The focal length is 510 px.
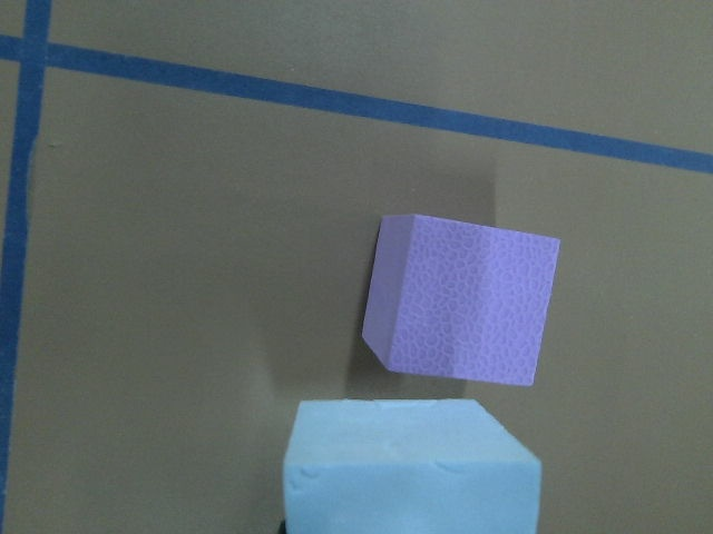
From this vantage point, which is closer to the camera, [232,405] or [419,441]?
[419,441]

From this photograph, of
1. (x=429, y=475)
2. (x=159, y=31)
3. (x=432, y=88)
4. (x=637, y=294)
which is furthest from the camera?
(x=637, y=294)

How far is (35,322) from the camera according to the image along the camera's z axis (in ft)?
0.752

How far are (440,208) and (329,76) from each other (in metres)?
0.082

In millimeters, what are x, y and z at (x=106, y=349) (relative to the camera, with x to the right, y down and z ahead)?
(-115, 39, 235)

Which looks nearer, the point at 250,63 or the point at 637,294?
the point at 250,63

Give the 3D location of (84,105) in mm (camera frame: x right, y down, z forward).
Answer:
(-119, -70, 223)

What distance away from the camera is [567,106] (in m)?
0.260

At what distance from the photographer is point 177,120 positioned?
0.230 metres

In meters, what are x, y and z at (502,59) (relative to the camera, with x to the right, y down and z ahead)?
(0.072, -0.101, 0.252)

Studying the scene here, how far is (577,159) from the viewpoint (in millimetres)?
264

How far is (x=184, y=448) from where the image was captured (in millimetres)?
246

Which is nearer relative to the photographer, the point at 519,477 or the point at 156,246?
the point at 519,477

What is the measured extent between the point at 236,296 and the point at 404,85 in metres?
0.129

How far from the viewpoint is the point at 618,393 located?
0.283 m

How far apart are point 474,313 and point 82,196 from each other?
0.176m

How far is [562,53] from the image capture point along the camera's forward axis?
25.7 centimetres

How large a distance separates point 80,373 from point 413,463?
18.0cm

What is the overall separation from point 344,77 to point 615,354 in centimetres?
20.4

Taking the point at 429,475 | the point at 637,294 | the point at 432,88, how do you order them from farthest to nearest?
the point at 637,294
the point at 432,88
the point at 429,475

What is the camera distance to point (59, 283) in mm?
229

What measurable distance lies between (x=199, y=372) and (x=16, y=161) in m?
0.122

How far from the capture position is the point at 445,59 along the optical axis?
0.247m
